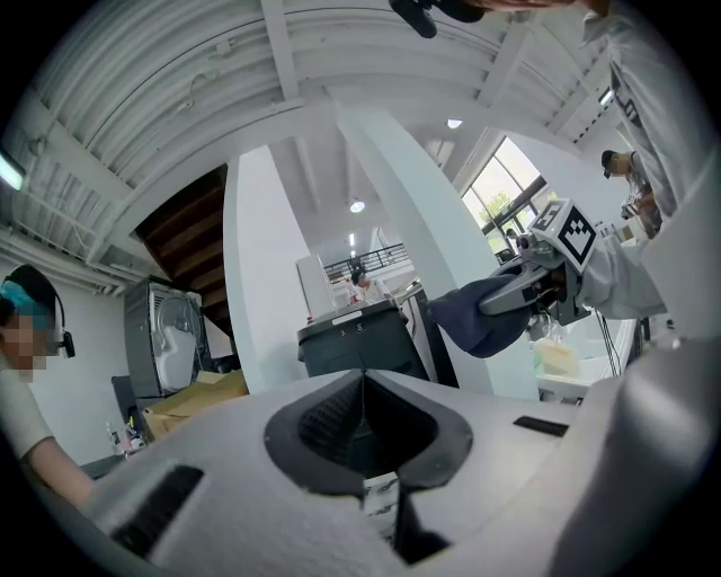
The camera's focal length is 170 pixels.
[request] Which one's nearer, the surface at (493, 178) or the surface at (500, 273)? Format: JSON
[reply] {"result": "surface at (500, 273)"}
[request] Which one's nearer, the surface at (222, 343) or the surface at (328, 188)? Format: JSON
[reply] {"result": "surface at (222, 343)"}
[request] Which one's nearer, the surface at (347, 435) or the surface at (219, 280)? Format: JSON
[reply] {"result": "surface at (347, 435)"}
